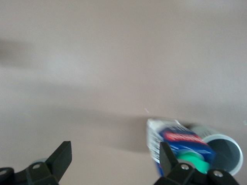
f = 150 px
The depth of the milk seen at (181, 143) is 0.236 metres.
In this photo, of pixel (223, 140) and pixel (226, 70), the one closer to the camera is pixel (223, 140).
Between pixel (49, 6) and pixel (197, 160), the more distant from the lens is pixel (49, 6).
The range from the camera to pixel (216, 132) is 0.315 metres.
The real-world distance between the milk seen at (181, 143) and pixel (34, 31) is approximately 0.465 metres.
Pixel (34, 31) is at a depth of 0.418 metres.
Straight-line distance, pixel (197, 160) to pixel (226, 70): 0.256 metres.
